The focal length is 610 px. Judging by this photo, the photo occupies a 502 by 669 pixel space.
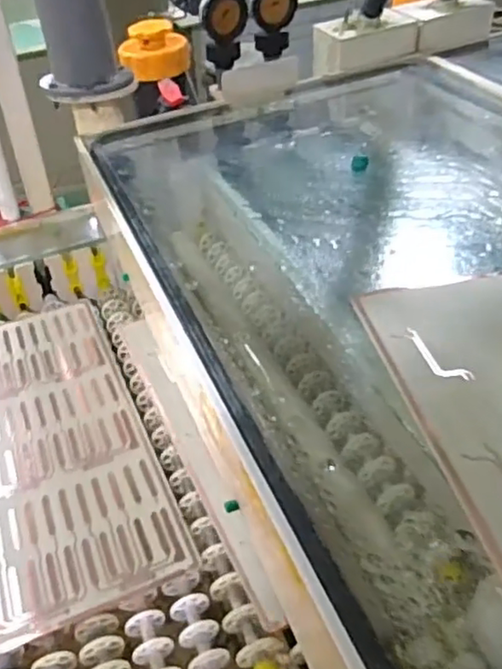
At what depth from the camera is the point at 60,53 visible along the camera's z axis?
1008mm

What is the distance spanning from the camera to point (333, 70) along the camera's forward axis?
1.125m

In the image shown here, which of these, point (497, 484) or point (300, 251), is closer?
point (497, 484)

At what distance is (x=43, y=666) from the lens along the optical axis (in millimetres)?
551

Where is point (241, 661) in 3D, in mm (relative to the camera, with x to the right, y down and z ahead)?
(-10, 304, 562)

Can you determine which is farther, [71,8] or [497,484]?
[71,8]

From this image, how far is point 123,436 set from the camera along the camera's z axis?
2.389ft

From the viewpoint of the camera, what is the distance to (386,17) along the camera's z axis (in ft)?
3.683

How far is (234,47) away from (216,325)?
0.536 m

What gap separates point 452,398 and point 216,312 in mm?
403

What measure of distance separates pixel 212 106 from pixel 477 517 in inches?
33.42

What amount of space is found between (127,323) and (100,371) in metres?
0.140

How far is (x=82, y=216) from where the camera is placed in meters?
1.053

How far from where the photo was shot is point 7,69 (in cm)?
90.0

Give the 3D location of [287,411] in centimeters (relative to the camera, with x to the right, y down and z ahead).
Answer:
(4.0, 8.7, 69.6)

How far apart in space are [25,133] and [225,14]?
14.88 inches

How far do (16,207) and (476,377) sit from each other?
830 millimetres

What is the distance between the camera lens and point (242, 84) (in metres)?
1.020

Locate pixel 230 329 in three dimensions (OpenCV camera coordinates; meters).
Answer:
(-0.029, -0.006, 0.802)

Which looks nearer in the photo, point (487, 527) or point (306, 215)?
point (487, 527)

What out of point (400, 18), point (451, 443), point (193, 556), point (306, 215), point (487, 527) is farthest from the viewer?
point (400, 18)

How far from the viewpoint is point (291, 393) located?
717 millimetres

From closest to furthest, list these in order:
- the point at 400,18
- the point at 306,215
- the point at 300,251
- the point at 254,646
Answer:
the point at 254,646 < the point at 300,251 < the point at 306,215 < the point at 400,18
